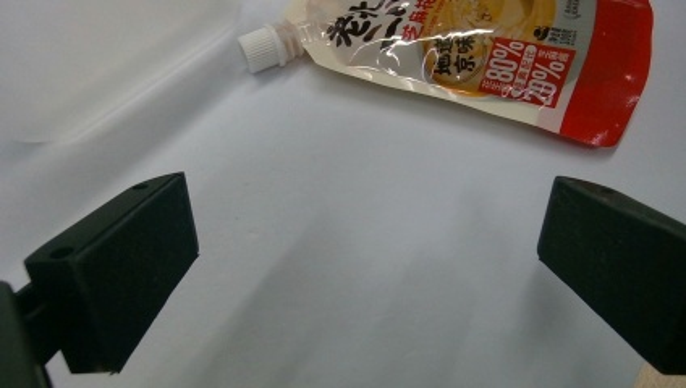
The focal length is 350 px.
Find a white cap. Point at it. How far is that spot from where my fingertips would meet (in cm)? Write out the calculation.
Where the fingertips would meet: at (374, 200), depth ≈ 11.2 cm
White cap: at (262, 46), depth ≈ 16.1 cm
Ahead = object depth - fingertip depth = 16.1 - 11.2 = 4.9 cm
Right of the fingertips ≈ -4.7 cm
Down from the fingertips ≈ -7.0 cm
Distance = √(ahead² + right² + down²) = √(4.9² + (-4.7)² + (-7.0)²) = 9.8 cm
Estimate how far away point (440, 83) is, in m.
0.148
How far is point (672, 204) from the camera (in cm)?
12.2
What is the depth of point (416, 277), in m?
0.119
